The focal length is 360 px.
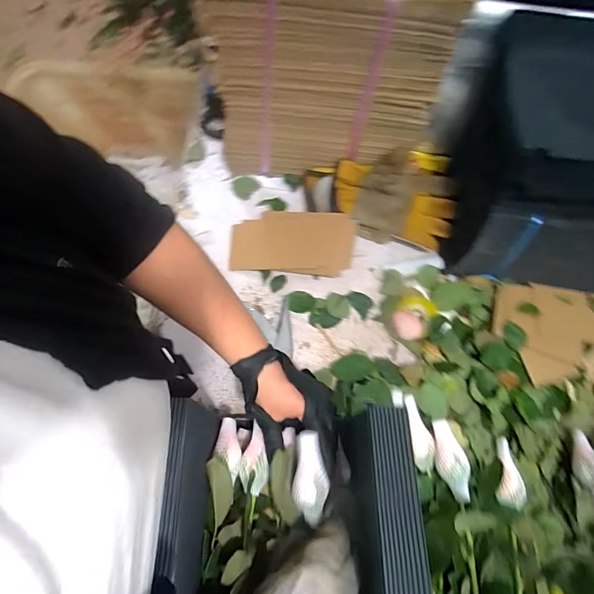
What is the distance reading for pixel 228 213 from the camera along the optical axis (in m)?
0.60

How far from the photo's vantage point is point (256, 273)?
565 millimetres

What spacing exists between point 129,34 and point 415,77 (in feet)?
8.37

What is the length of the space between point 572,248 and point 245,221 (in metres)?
0.46

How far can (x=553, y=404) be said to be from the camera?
1.650ft

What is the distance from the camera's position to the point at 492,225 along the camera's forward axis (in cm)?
46.5

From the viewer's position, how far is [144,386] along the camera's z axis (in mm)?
211

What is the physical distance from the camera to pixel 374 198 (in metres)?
0.57

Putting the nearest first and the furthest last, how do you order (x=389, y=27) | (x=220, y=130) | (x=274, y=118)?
(x=389, y=27) → (x=274, y=118) → (x=220, y=130)

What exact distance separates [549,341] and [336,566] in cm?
43.8

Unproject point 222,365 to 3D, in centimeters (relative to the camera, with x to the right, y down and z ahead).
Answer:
(-10.6, 9.6, 51.1)

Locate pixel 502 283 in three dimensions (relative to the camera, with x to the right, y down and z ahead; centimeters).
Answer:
(31.2, -2.1, 55.1)

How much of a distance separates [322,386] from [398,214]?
0.31 meters

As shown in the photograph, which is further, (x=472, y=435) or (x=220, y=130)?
(x=220, y=130)

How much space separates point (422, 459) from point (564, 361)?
0.906 ft

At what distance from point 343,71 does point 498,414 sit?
48.1 cm

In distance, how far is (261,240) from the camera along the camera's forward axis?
569mm

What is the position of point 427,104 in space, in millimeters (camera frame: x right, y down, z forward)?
(175, -257, 485)

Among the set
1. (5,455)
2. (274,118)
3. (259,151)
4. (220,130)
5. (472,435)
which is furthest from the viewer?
(220,130)

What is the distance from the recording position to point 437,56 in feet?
1.39

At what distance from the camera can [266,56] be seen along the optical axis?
1.433 feet

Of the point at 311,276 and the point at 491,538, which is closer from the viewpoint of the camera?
the point at 491,538

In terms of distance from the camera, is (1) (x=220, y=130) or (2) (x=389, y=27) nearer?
(2) (x=389, y=27)
